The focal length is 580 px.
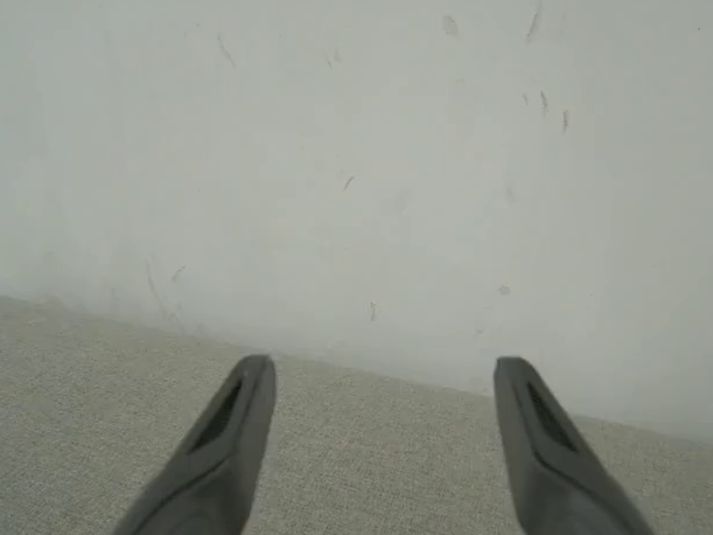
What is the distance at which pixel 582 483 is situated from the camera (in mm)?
75

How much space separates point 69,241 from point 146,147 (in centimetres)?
17.6

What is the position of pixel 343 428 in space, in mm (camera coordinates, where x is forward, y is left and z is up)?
(384, 9, -108)

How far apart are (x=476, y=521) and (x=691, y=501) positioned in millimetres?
142

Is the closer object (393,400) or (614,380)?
(393,400)

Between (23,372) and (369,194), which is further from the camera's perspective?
(369,194)

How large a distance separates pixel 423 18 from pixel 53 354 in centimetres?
39.5

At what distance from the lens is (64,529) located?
289mm

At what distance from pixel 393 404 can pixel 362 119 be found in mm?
247

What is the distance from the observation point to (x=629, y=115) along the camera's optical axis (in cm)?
43.7

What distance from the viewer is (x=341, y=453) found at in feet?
1.171

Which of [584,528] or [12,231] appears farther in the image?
[12,231]

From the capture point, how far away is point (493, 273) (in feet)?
1.722

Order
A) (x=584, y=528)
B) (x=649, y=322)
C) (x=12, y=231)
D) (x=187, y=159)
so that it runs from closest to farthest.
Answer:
(x=584, y=528), (x=649, y=322), (x=187, y=159), (x=12, y=231)

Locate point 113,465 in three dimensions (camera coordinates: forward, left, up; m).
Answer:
(0.335, 0.141, -0.115)

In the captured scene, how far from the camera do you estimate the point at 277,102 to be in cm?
53.2

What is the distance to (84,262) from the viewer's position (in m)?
0.696

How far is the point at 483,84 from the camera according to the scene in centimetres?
46.6

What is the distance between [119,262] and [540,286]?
469 millimetres

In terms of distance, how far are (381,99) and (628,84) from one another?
19.6 centimetres

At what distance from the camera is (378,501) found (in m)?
0.316

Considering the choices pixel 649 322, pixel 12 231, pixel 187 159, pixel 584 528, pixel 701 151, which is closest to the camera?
pixel 584 528

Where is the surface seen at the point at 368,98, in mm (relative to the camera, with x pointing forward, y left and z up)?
(502, -10, 144)
